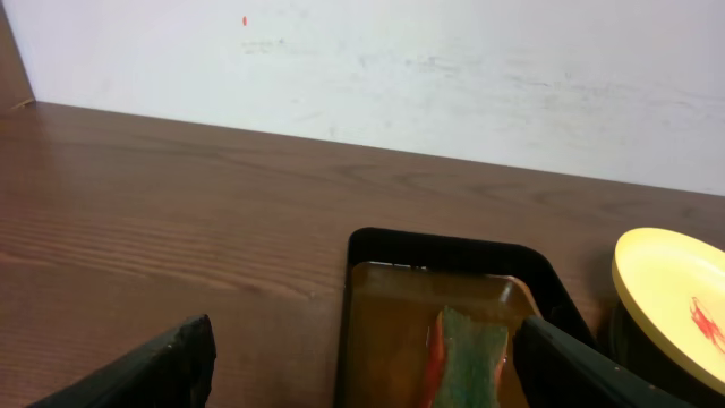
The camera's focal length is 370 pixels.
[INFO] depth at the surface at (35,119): 54.0 cm
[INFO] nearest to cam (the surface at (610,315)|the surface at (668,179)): the surface at (610,315)
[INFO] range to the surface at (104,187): 41.6 cm
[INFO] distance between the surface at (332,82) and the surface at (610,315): 45.7 cm
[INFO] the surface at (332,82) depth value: 55.7 cm
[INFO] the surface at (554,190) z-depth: 56.2 cm
